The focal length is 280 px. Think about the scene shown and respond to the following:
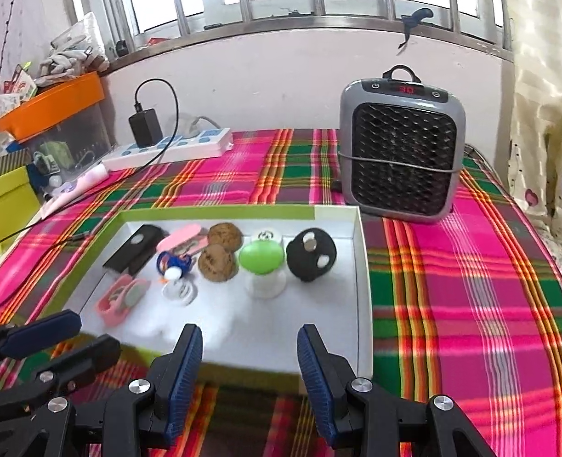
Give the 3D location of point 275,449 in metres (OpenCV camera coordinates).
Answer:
(0.001, 0.119, 0.119)

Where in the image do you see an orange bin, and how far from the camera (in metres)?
[52,105], 0.377 metres

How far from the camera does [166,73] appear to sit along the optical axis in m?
0.511

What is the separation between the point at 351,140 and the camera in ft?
0.771

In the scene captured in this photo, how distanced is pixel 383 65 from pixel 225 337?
53.1cm

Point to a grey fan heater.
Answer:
(403,145)

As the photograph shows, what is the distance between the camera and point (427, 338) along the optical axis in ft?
0.541

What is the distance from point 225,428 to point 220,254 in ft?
0.408

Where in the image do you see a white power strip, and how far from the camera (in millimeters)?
(176, 145), 434 millimeters

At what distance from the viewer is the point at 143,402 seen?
0.207ft

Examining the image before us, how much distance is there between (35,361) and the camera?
0.517ft

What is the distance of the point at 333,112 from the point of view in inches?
20.83

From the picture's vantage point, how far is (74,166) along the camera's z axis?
488mm

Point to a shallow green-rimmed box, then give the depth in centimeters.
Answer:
(203, 214), 25.1 centimeters

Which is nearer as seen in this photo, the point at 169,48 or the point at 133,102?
the point at 169,48

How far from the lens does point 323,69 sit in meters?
0.479

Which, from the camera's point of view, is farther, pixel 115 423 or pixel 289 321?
pixel 289 321

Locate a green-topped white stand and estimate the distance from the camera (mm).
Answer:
(263,264), 193 mm

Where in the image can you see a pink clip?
(122, 301)

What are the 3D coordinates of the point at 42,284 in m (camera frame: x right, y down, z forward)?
(-0.274, 0.057, 0.236)

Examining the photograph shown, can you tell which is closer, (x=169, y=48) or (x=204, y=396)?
(x=204, y=396)

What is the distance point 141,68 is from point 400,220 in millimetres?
598
